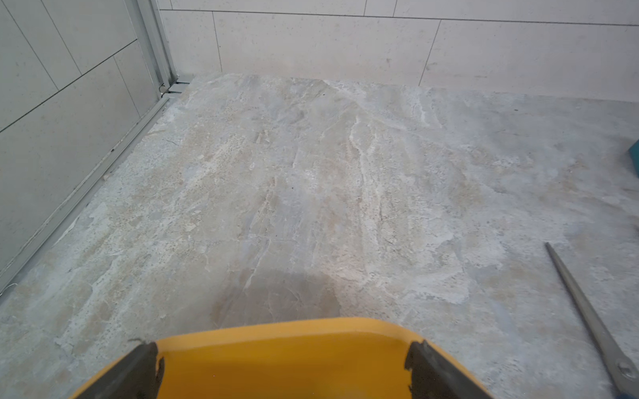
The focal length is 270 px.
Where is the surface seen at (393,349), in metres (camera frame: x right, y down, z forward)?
(0.025, 0.049, 0.097)

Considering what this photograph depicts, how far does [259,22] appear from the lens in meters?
0.34

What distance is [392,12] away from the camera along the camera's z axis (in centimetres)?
33.3

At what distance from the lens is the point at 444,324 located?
17.0cm

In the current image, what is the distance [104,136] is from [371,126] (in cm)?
29.5

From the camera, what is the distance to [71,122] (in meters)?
0.24

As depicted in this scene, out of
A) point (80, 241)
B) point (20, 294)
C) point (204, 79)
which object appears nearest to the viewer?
point (20, 294)

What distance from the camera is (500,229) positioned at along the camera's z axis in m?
0.22

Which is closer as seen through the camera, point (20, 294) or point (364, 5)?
point (20, 294)

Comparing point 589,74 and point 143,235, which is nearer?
point 143,235

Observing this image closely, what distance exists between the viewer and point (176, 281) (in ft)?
0.55

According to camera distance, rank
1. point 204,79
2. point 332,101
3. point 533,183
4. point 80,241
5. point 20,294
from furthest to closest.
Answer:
point 204,79
point 332,101
point 533,183
point 80,241
point 20,294

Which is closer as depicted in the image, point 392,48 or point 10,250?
point 10,250

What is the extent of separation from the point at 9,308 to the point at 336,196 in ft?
0.77

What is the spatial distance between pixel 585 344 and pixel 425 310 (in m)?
0.09

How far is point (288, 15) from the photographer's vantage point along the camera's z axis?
33.7 cm

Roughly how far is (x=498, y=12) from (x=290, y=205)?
1.079 ft

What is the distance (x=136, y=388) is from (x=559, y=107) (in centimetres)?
45.6

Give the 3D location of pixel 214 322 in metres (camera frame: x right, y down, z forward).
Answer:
(-0.064, 0.070, 0.156)

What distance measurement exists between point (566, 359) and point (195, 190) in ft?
0.86

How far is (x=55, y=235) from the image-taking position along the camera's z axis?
0.18m

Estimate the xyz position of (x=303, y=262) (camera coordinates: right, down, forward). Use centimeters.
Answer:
(-1.2, 4.1, 18.6)

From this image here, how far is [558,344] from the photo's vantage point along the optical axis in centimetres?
17.0
